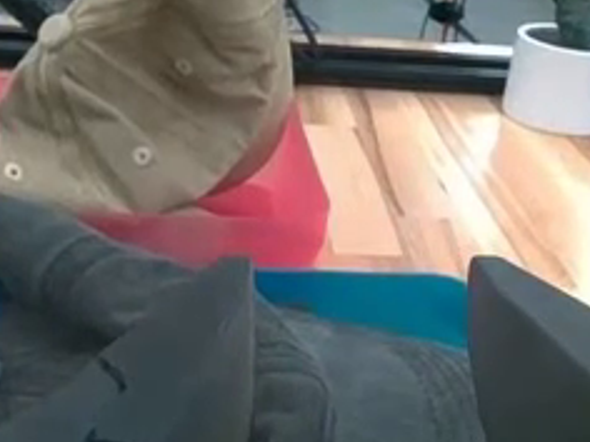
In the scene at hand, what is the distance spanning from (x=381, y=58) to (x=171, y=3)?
18.96 inches

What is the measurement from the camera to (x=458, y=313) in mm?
333

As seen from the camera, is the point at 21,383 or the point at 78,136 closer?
the point at 21,383

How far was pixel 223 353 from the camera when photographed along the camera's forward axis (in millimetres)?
79

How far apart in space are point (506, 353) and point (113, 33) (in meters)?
0.281

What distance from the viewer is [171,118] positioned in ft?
1.168

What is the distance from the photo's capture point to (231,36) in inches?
13.20

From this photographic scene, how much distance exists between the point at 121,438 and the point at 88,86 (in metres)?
0.301

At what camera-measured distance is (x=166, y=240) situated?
353mm

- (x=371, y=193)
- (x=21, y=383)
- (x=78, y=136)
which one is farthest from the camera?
(x=371, y=193)

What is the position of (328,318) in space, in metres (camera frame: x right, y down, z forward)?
(0.013, 0.038, 0.325)

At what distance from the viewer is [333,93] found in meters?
0.735

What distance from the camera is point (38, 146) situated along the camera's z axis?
352mm

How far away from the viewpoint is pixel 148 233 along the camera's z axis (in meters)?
0.351

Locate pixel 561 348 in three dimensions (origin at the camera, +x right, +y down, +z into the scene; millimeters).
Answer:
(25, 12, 79)

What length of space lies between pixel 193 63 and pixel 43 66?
2.49 inches

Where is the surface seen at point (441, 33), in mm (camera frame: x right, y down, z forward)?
(258, -332, 1408)

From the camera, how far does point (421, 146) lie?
645 mm

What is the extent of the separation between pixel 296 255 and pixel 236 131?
63 mm

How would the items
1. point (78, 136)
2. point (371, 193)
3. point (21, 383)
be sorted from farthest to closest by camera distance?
point (371, 193) > point (78, 136) > point (21, 383)

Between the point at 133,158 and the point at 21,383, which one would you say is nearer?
the point at 21,383
